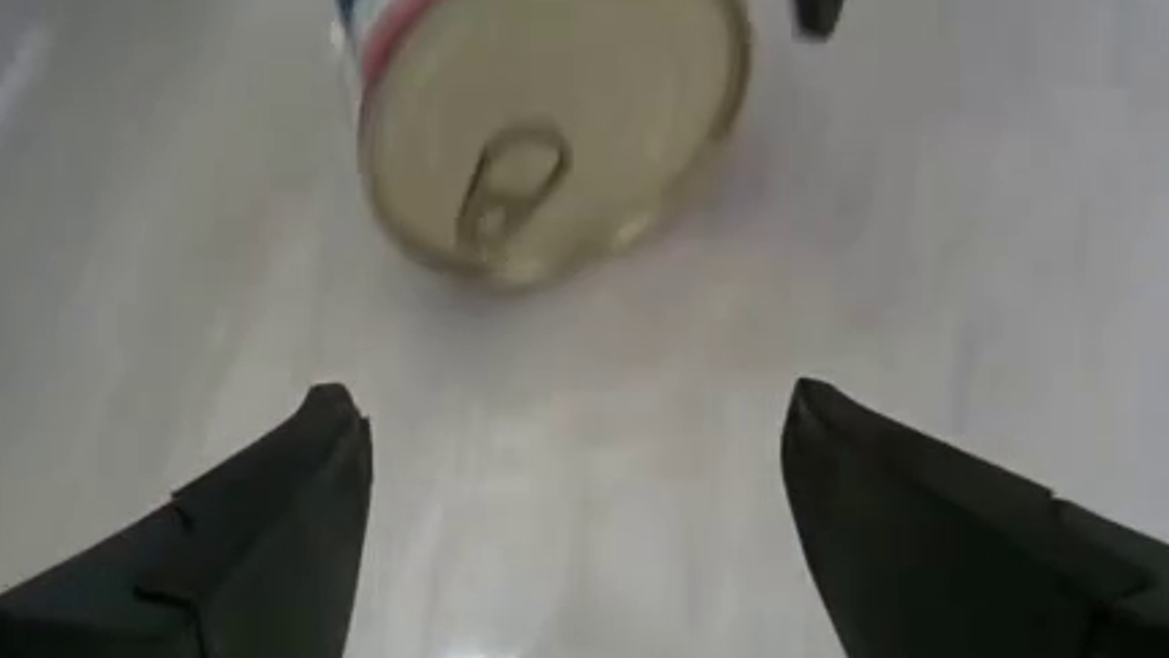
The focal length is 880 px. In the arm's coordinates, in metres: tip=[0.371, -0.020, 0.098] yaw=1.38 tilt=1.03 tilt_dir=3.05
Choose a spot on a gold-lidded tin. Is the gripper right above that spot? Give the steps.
Gold-lidded tin: at (550, 36)
Where the gripper would land: (612, 637)
Offset right in the image ≈ 0.000 m
Offset up in the image ≈ 0.090 m
Image right, in the arm's axes = (cos(yaw), sin(yaw)) = (cos(1.38), sin(1.38)) = (0.190, 0.982)
Image up, in the arm's axes = (-sin(yaw), cos(yaw)) = (-0.982, 0.190)
Move = offset right × image right + offset up × image up = 0.000 × (0.190, 0.982) + 0.090 × (-0.982, 0.190) = (-0.088, 0.017) m
Target = tip + move = (0.371, -0.020) + (-0.088, 0.017) = (0.283, -0.003) m
Length of the move = √((-0.088)² + 0.017²) = 0.090 m
Lined up (within 0.02 m)? 0.090 ≥ 0.02, so no
